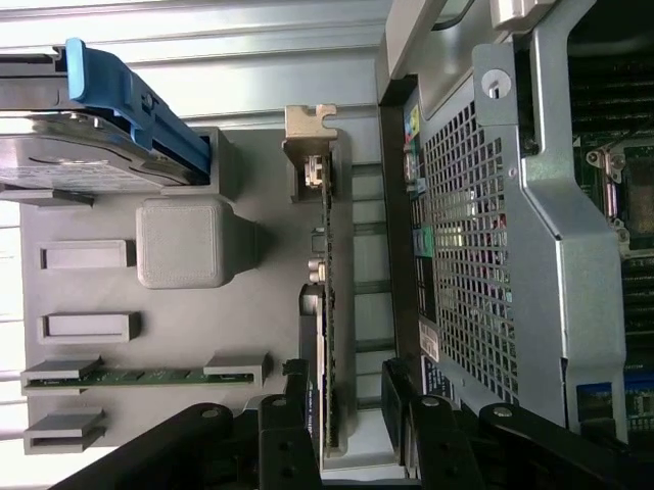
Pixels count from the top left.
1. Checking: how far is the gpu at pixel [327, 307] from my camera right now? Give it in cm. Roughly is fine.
About 19 centimeters
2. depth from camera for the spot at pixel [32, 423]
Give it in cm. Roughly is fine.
About 26 centimeters
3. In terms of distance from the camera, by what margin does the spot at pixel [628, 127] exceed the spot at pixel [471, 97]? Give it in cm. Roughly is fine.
About 10 centimeters
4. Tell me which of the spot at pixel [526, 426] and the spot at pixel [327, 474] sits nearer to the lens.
The spot at pixel [526, 426]
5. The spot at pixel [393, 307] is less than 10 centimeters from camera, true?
No
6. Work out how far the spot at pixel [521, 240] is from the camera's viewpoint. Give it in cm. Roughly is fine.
About 12 centimeters
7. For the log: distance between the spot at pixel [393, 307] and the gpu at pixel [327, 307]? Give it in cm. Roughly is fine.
About 8 centimeters
